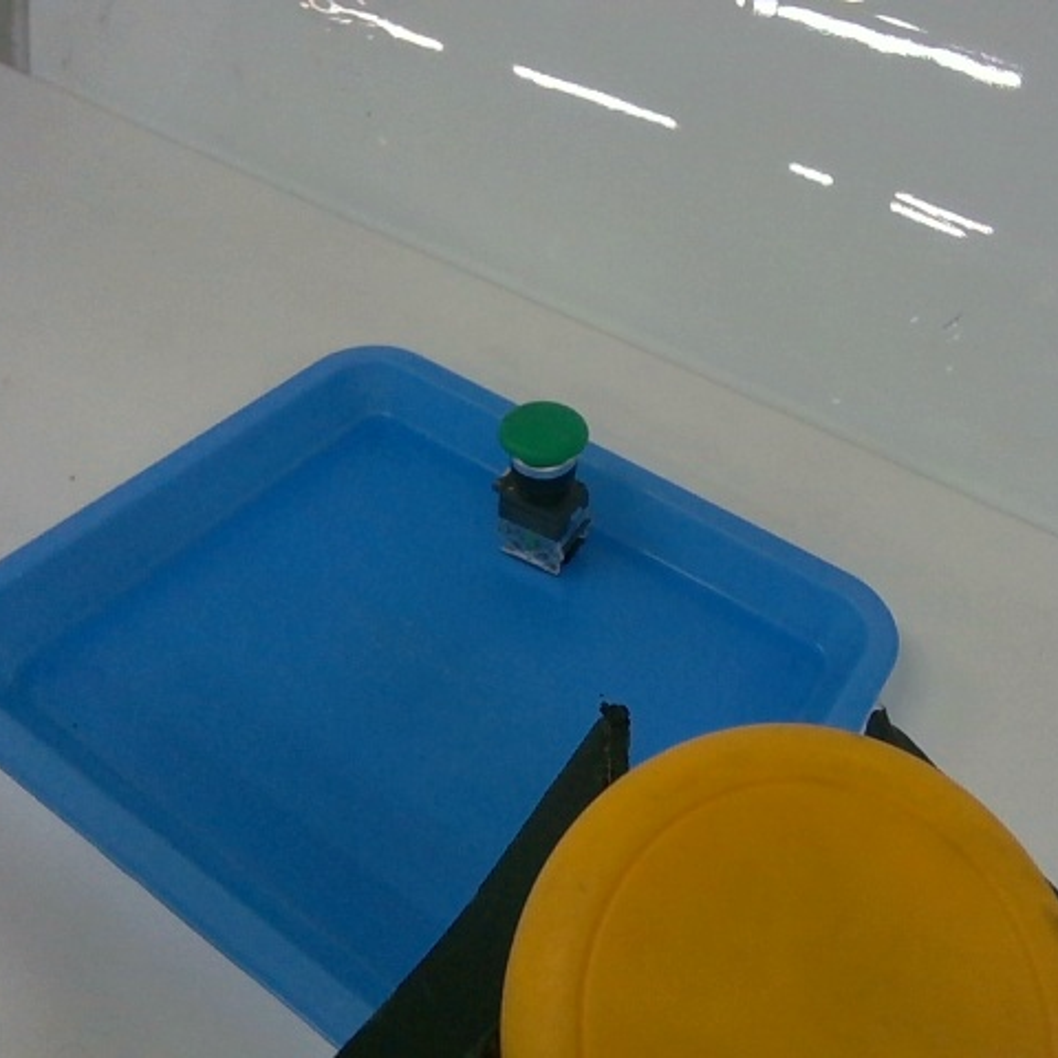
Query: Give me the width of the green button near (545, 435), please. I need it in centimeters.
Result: 3.7 centimeters
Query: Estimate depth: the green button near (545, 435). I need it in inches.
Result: 14.6 inches
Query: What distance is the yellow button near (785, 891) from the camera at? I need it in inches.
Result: 2.5 inches
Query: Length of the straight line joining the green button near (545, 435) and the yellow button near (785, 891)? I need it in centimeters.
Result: 32.2 centimeters
